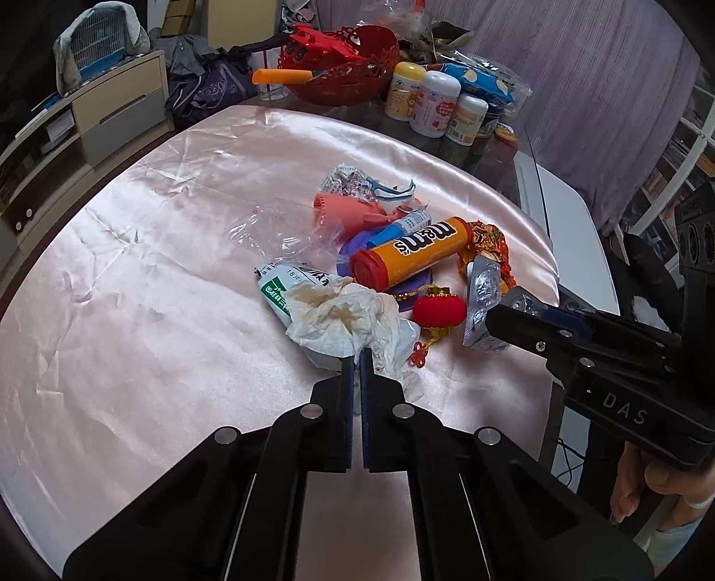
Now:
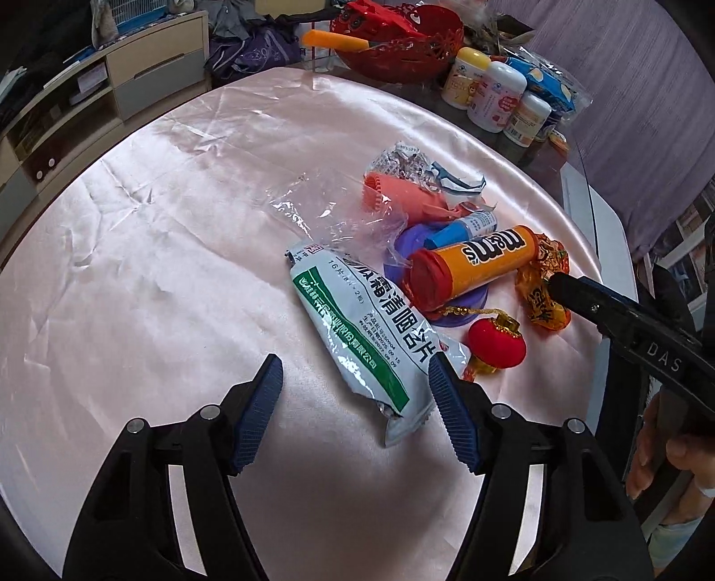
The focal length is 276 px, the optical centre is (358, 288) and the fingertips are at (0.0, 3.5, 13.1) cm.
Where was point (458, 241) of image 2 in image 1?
[392, 239]
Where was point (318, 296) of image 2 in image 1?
[281, 298]
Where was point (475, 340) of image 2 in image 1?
[418, 316]
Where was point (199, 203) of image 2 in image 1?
[179, 238]
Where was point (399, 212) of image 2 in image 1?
[339, 225]
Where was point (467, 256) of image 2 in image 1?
[398, 249]
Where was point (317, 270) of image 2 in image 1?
[278, 279]
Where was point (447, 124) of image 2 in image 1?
[386, 139]
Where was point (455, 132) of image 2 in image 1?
[394, 144]
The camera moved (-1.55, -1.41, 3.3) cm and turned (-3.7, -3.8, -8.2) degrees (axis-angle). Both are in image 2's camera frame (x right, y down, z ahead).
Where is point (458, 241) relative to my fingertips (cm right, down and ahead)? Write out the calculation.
Same point in image 1: (392, 239)
Lens distortion: too large to triangulate
Estimated depth: about 15.4 cm
Right of the camera: about 5.9 cm
Down from the camera: about -2.8 cm
From the fingertips = (right, down, depth) - fingertips = (5.9, -2.8, 15.4) - (0.0, 3.5, 13.1) = (5.9, -6.3, 2.3) cm
Between the fingers? no
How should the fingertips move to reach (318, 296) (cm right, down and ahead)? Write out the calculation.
Same point in image 1: (281, 298)
Lens distortion: small
With the camera's turn undone = (281, 298) rotated by (3.7, 3.8, 8.2) degrees = (301, 271)
Parallax in y = 271 - 296 = -25 px
Pixels from centre = 271 - 288 = -17 px
Depth = (focal length * move down - pixels from centre * move ahead) / parallax = (276 * (-1.41) - (-17) * 3.3) / (-25) = (-389.16 - (-56.1)) / (-25) = -333.06 / (-25) = 13.3 cm
Right of the camera = (x - centre x) * depth / focal length = (318 - 358) * 13.3 / 276 = -1.9 cm
Down from the camera = (y - centre y) * depth / focal length = (296 - 288) * 13.3 / 276 = 0.4 cm
From the fingertips = (right, down, depth) - fingertips = (-1.9, 0.4, 13.3) - (0.0, 3.5, 13.1) = (-1.9, -3.1, 0.2) cm
Between the fingers? no
